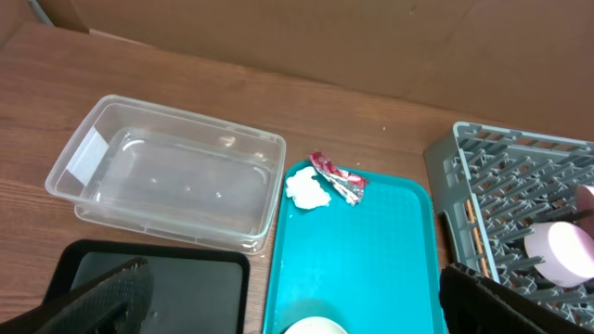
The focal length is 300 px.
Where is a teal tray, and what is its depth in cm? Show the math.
Position in the image: (355, 268)
Endpoints: (274, 251), (436, 251)
Size in pixels = 436 - 274 = 162 px
Physical size ≈ 30.7 cm
Depth = focal length * physical size / size in pixels = 300 * 30.7 / 162 = 56.9 cm
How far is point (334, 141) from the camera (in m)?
0.66
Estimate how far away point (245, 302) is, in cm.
46.5
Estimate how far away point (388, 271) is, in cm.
54.4
